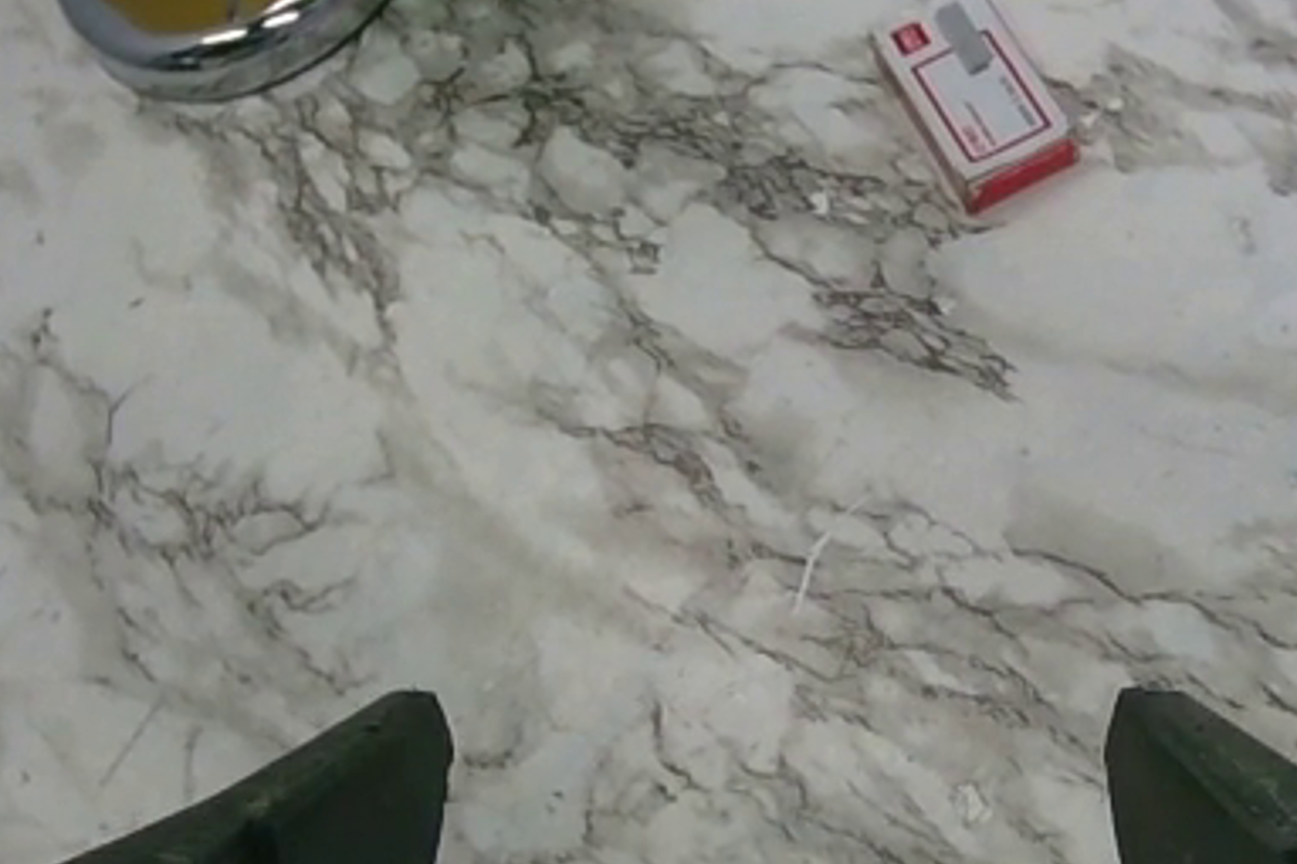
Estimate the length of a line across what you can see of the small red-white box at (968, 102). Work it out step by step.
Actual size ≈ 3.9 cm
Edge pixels: (921, 131), (1032, 64)
Apparent size = sqrt((1032 - 921)^2 + (131 - 64)^2) = 130 px
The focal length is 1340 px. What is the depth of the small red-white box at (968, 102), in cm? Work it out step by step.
Depth = focal length * actual size / apparent size = 1340 * 3.9 / 130 = 40.2 cm
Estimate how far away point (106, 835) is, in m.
0.392
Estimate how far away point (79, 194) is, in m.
0.478
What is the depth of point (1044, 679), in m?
0.354
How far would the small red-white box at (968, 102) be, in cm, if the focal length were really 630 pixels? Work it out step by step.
Depth = focal length * actual size / apparent size = 630 * 3.9 / 130 = 18.9 cm
